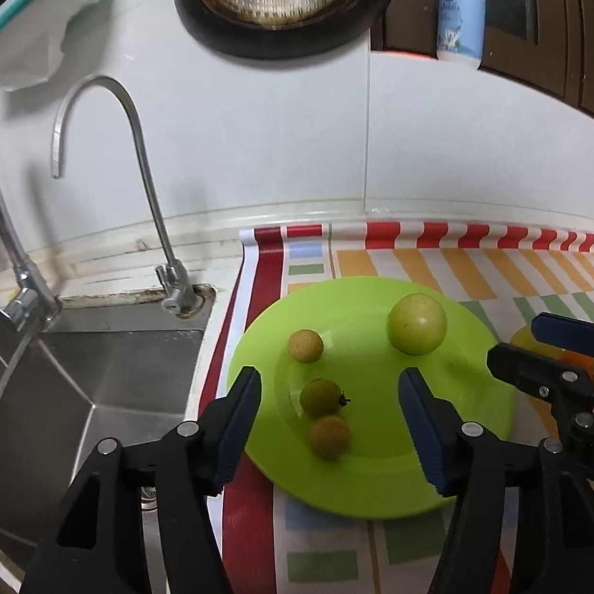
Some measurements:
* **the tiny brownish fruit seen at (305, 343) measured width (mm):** 28
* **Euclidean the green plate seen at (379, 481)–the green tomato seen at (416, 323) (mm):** 118
